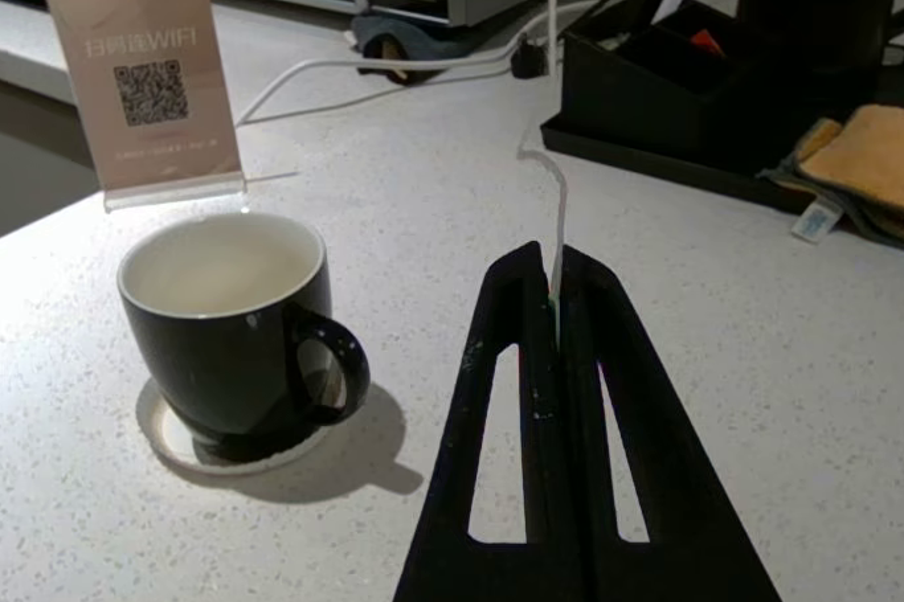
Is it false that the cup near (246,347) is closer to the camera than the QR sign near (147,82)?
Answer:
no
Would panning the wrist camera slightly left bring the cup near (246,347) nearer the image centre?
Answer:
yes
